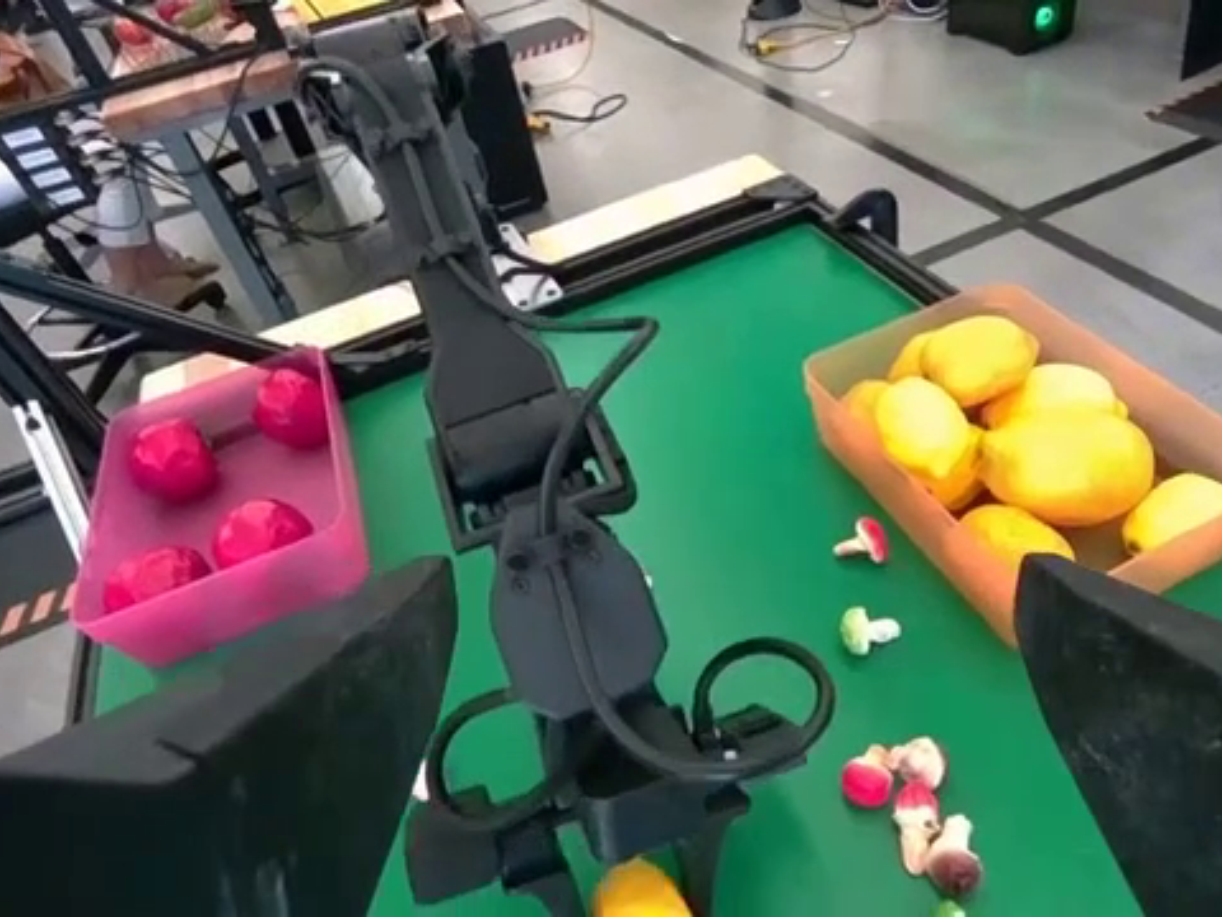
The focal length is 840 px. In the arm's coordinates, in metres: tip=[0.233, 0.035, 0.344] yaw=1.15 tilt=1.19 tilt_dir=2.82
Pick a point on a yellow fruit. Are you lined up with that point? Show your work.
Yellow fruit: at (1067, 462)
Where the gripper would land if lowered vertically: below the picture
Offset right in the picture ≈ 0.168 m
Offset up in the picture ≈ 0.291 m
Picture right, in the arm's axes = (cos(yaw), sin(yaw)) = (cos(1.15), sin(1.15)) = (0.408, 0.913)
Picture up, in the arm's axes = (-sin(yaw), cos(yaw)) = (-0.913, 0.408)
Move = offset right × picture right + offset up × picture up = 0.168 × (0.408, 0.913) + 0.291 × (-0.913, 0.408) = (-0.197, 0.272) m
Target = tip + move = (0.233, 0.035) + (-0.197, 0.272) = (0.036, 0.307) m
Distance to move = √((-0.197)² + 0.272²) = 0.336 m
Lined up (within 0.02 m)? 0.336 ≥ 0.02, so no
